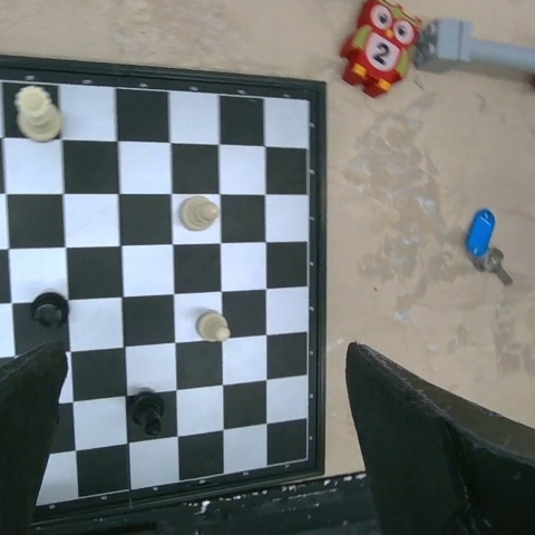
[request] Before grasping, the arm should get the chessboard near (35,242) into the image centre. Should the camera yaw left or right?
[reply] left
[request] If this photo were rotated a quarter turn clockwise, which part would the owl block near (376,49) end up in, top or bottom?
[reply] bottom
